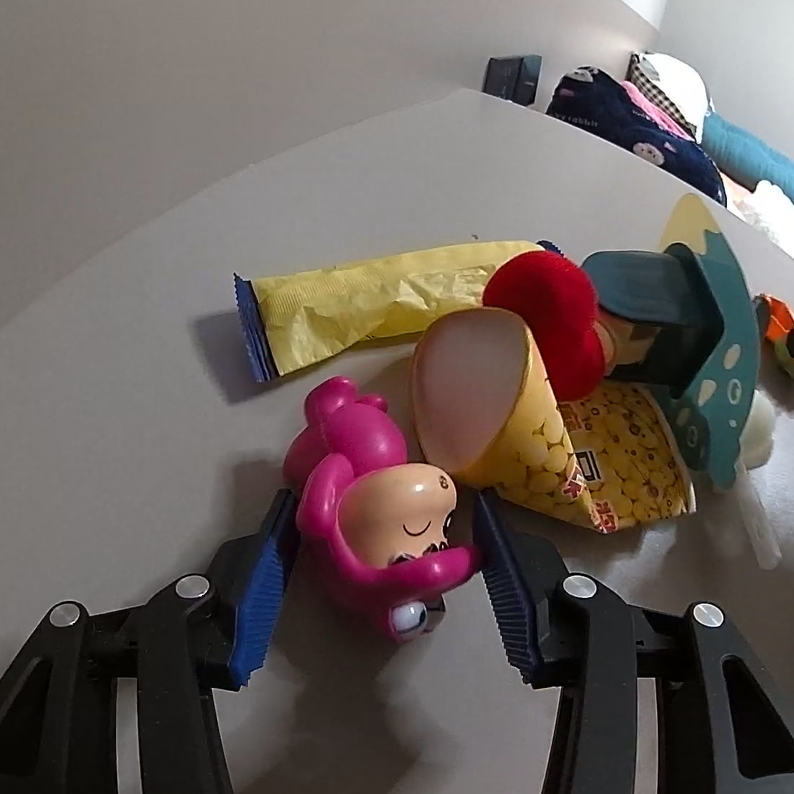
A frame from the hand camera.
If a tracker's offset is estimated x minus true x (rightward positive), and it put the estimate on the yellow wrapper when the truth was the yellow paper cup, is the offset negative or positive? Negative.
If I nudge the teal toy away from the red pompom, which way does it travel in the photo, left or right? Right.
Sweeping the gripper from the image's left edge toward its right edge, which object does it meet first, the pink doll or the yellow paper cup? The pink doll.
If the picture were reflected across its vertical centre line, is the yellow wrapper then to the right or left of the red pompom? Right.
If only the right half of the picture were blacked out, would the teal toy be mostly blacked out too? Yes.
